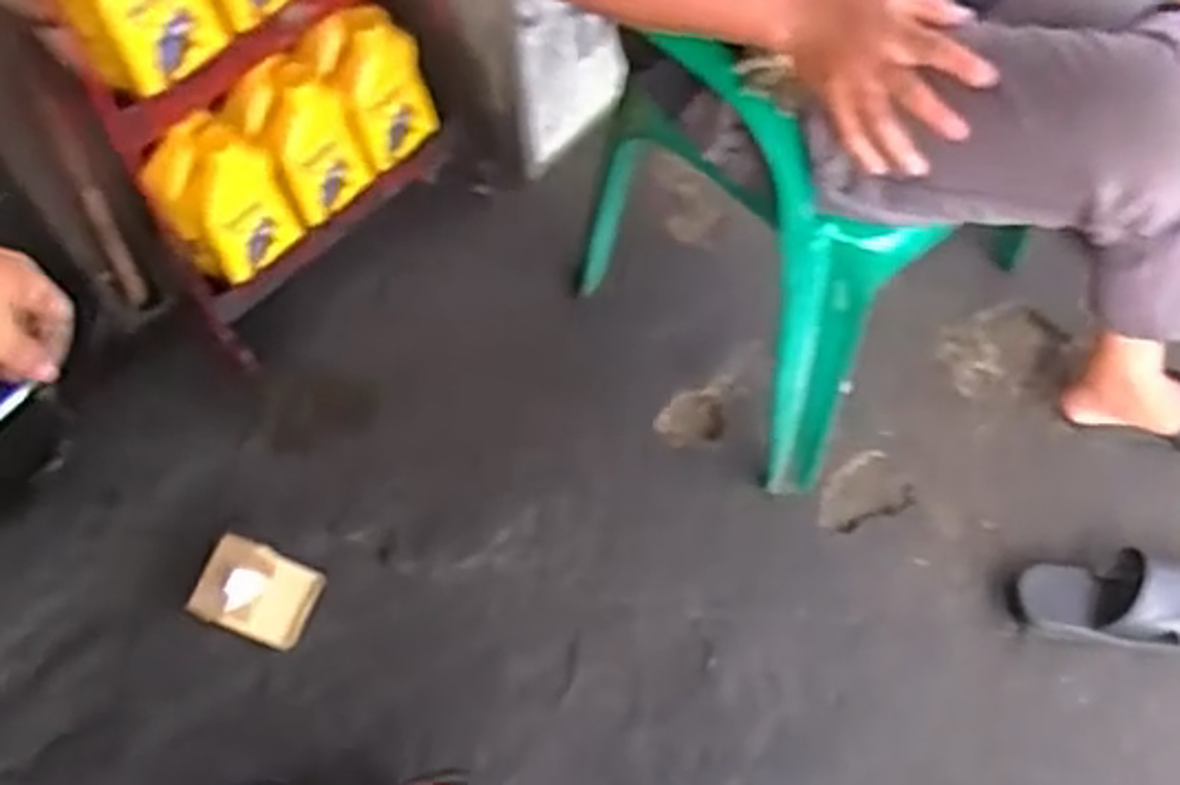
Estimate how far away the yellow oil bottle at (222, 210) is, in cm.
146.5
